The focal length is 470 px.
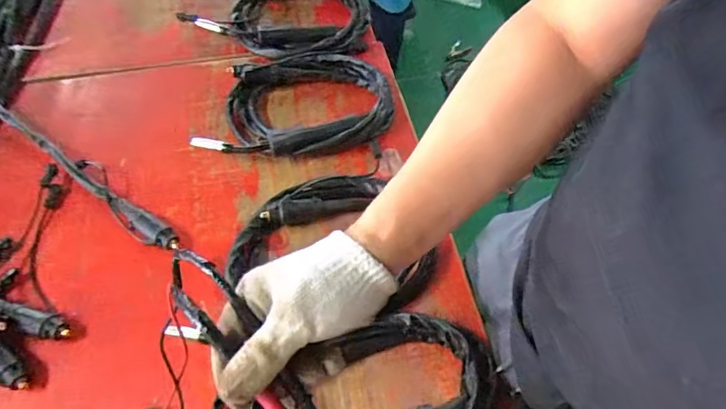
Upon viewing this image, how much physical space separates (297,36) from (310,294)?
2.324 ft

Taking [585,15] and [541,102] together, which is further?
[541,102]

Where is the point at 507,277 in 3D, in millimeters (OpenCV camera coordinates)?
(171, 87, 553)

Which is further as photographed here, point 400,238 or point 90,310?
point 90,310

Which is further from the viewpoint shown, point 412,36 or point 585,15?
point 412,36

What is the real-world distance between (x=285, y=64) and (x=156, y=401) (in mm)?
589

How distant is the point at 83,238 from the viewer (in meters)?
0.69

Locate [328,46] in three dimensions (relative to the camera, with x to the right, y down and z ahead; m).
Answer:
(-0.066, -0.302, 0.893)

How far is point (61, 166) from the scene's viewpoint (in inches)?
28.58

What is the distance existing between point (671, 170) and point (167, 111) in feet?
2.60

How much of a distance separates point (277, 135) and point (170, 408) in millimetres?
411

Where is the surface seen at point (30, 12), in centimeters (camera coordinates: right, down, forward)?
(-70.1, -40.4, 98.2)

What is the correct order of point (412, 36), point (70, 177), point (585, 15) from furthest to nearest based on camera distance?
point (412, 36) > point (70, 177) > point (585, 15)

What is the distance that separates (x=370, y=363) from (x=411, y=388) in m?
0.06

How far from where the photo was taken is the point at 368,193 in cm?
72.5

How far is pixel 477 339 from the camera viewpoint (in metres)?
0.59

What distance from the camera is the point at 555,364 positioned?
37.2cm

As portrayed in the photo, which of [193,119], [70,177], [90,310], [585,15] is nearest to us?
[585,15]

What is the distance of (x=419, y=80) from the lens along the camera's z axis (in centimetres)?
204.5

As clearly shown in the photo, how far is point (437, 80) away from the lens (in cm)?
198.2

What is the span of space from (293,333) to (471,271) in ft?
1.28

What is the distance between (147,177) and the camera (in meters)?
0.74

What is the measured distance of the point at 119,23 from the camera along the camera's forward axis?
1011mm
